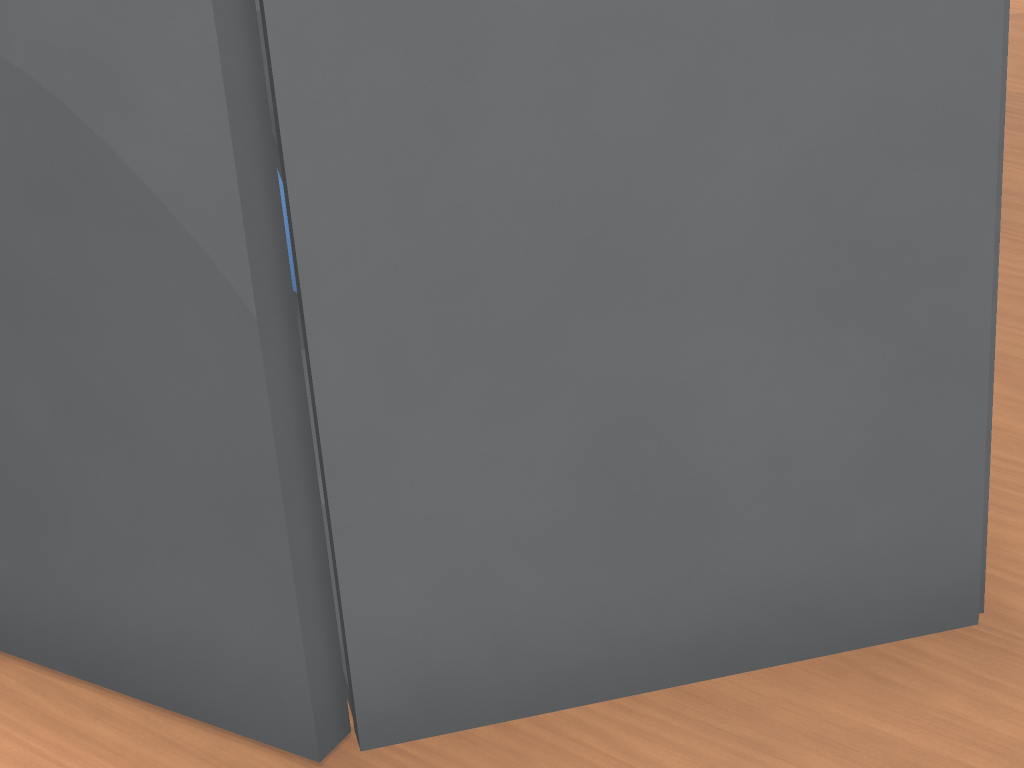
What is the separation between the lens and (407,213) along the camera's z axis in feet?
1.66

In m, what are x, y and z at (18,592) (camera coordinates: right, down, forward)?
(-0.132, 0.056, 0.600)

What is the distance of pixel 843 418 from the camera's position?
1.837ft

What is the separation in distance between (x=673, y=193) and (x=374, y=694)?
15.0cm

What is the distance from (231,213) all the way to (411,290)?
4.7cm

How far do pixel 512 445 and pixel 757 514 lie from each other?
0.07 m

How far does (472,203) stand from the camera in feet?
1.67

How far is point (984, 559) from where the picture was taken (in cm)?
59.8

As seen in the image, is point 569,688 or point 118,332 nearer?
point 118,332

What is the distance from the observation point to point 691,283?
53.1 centimetres

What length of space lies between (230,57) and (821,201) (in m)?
0.14

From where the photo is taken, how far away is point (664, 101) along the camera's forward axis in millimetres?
507

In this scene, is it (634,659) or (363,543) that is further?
(634,659)

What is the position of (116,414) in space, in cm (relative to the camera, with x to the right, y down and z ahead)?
(-9.6, 0.7, 54.4)

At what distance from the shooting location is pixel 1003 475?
0.67 m

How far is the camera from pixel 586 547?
1.837 feet

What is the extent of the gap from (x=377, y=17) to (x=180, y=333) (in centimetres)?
9.0

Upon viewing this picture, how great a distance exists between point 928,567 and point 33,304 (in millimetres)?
239

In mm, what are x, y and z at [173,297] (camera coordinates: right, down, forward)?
(-78, -20, 514)

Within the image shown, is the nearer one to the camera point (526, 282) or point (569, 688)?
point (526, 282)

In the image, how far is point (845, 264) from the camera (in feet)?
1.77
